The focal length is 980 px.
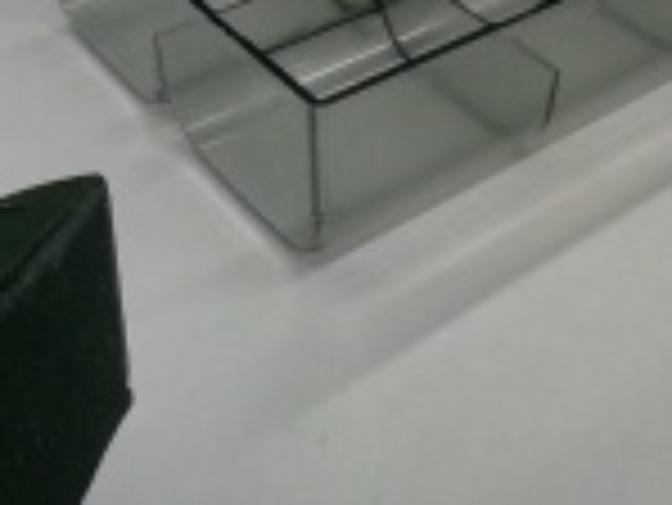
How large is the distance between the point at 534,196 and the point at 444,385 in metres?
0.06

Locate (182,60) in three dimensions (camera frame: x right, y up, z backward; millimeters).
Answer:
(-31, 40, -207)

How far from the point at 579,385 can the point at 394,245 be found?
50 millimetres

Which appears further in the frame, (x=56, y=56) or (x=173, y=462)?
(x=56, y=56)

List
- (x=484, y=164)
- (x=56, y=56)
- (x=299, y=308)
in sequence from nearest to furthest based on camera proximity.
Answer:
(x=299, y=308) < (x=484, y=164) < (x=56, y=56)

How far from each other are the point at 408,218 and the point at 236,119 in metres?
0.04

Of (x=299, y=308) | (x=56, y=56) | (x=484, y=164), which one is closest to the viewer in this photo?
(x=299, y=308)

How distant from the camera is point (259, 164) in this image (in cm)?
19.8

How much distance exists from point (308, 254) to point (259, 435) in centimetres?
4.5

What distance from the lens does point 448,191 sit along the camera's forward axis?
0.21 meters

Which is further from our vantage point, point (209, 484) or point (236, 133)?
point (236, 133)

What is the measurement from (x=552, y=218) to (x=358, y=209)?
46 mm

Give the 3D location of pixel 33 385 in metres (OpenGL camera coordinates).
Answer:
(-0.026, -0.012, -0.088)

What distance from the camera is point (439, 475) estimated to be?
168 millimetres

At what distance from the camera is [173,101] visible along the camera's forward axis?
224mm

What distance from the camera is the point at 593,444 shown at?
6.75 inches

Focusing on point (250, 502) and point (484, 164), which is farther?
point (484, 164)

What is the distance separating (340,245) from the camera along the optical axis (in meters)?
0.21

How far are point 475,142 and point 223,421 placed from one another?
0.258ft

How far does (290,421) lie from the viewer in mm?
176

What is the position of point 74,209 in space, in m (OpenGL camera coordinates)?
(-0.026, 0.004, -0.100)

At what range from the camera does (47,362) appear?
9.0 cm

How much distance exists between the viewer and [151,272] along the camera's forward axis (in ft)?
0.67
